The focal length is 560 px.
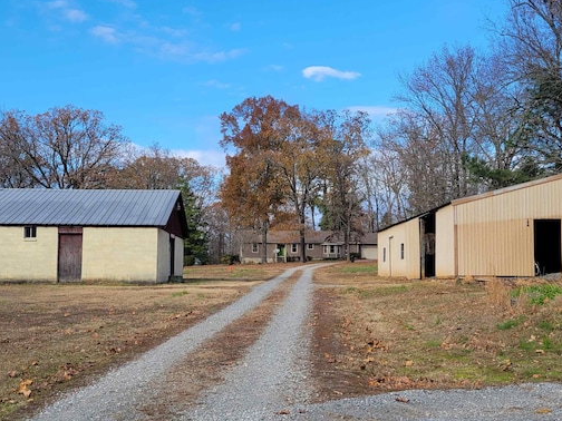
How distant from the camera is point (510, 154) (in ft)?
97.7

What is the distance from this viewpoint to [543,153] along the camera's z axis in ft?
86.5

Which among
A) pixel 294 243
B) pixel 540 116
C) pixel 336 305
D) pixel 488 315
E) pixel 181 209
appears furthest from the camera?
pixel 294 243

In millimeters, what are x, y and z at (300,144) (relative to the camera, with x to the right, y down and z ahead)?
(1799, -6076, 51815)

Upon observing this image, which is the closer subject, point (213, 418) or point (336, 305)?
point (213, 418)

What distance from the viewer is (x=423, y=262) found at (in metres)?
25.4

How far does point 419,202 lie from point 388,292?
2411 cm

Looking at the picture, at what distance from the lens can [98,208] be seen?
29.3m

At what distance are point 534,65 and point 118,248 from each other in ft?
69.6

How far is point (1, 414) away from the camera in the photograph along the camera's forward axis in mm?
5692

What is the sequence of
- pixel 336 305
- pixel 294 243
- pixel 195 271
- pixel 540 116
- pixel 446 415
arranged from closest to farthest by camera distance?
pixel 446 415 → pixel 336 305 → pixel 540 116 → pixel 195 271 → pixel 294 243

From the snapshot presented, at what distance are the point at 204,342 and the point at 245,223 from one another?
147 ft

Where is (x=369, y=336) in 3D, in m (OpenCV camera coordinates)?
(1.67, 2.38, 10.54)

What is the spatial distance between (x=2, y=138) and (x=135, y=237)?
88.7ft

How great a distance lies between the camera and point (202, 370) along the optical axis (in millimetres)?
7621

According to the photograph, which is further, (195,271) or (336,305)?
(195,271)

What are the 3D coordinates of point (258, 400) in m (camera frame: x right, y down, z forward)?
(-0.24, 2.02, 5.98)

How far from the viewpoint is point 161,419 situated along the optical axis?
17.6ft

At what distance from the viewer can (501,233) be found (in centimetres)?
2040

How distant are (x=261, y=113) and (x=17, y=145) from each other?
72.4 ft

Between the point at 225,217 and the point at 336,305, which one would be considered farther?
the point at 225,217

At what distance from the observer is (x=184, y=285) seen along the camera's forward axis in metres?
26.7

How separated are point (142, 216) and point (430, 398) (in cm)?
2402
